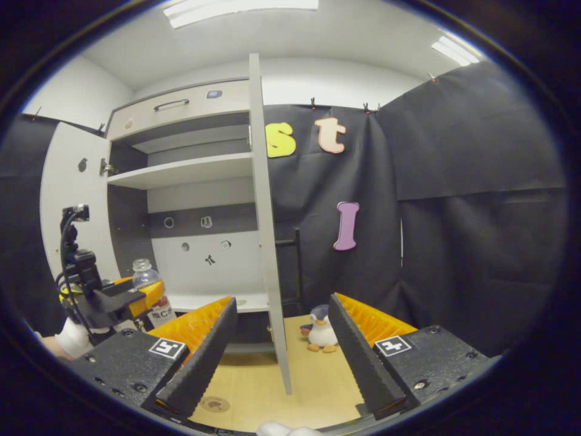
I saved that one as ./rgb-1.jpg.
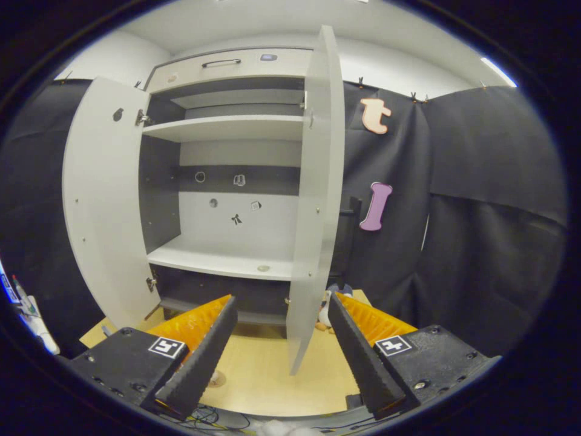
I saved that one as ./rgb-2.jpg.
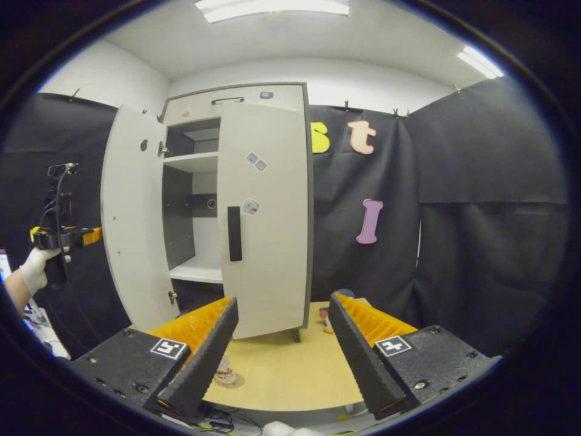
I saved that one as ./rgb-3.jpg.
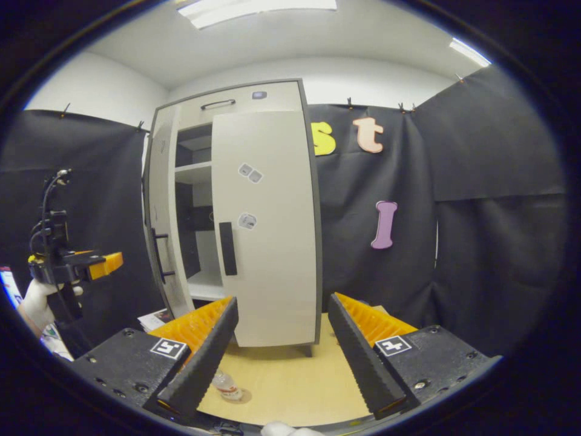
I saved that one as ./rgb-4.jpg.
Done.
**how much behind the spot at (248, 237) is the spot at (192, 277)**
257 mm

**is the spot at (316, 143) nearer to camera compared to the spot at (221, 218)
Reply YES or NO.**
NO

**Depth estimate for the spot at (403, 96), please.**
985 mm

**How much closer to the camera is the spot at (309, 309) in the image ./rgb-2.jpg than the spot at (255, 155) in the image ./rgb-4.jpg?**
178 mm

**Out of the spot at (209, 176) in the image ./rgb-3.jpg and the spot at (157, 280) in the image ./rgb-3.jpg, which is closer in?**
the spot at (157, 280) in the image ./rgb-3.jpg

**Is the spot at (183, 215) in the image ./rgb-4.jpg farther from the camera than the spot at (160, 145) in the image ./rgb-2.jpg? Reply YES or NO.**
YES

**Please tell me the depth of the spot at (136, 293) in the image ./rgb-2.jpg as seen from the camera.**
403 mm

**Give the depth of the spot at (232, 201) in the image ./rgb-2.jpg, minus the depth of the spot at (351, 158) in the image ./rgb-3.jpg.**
-332 mm

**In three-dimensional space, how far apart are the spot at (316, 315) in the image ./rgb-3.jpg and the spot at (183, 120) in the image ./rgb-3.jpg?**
1093 mm

